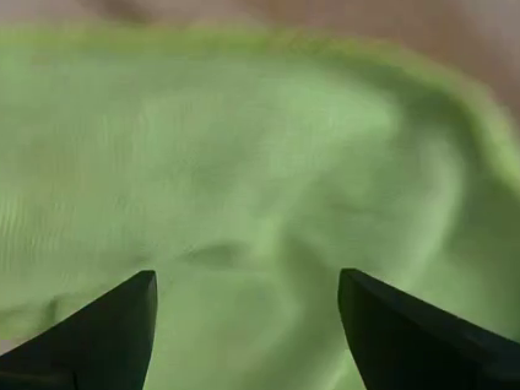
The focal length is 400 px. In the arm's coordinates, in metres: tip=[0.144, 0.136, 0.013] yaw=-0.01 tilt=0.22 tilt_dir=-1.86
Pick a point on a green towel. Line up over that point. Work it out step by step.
Green towel: pixel (249, 161)
Spot straight below the gripper: (244, 240)
Gap right in the picture: about 0.000 m
Gap up in the picture: about 0.028 m
Picture right, in the arm's axes = (cos(yaw), sin(yaw)) = (cos(-0.01), sin(-0.01)) = (1.000, -0.010)
Picture up, in the arm's axes = (-sin(yaw), cos(yaw)) = (0.010, 1.000)
Move = gap right * picture right + gap up * picture up = 0.000 * (1.000, -0.010) + 0.028 * (0.010, 1.000) = (0.000, 0.028) m
New position = tip + move = (0.144, 0.136) + (0.000, 0.028) = (0.144, 0.164) m
Distance to move = sqrt(0.000^2 + 0.028^2) = 0.028 m
Lined up before the move (within 0.02 m)? 0.028 >= 0.02, so no
